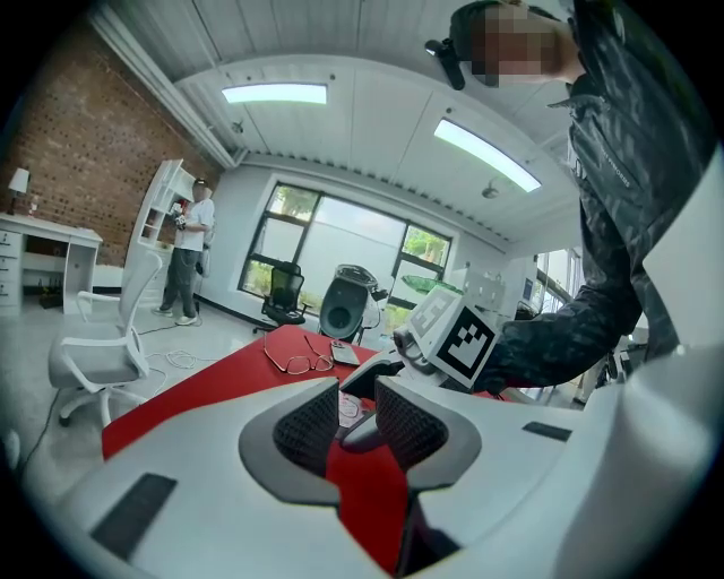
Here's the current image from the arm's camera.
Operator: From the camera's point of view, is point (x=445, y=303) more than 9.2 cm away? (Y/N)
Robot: Y.
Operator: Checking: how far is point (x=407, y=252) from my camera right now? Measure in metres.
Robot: 3.101 m.
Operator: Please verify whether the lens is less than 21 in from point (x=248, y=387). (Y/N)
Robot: Y.
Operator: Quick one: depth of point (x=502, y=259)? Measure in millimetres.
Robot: 2919 mm.
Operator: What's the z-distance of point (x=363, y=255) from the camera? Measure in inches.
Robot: 120.7 in.
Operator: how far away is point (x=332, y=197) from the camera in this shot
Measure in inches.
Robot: 117.3 in.
